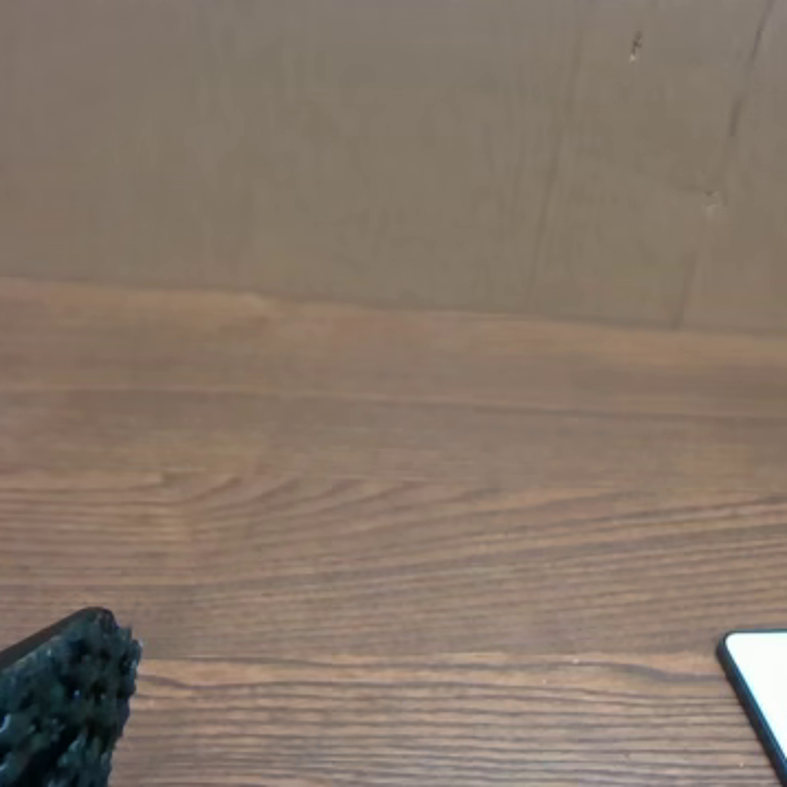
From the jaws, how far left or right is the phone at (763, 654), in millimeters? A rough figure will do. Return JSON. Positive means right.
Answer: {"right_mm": 131}
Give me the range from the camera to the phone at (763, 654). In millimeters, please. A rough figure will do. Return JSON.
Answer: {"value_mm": 321}
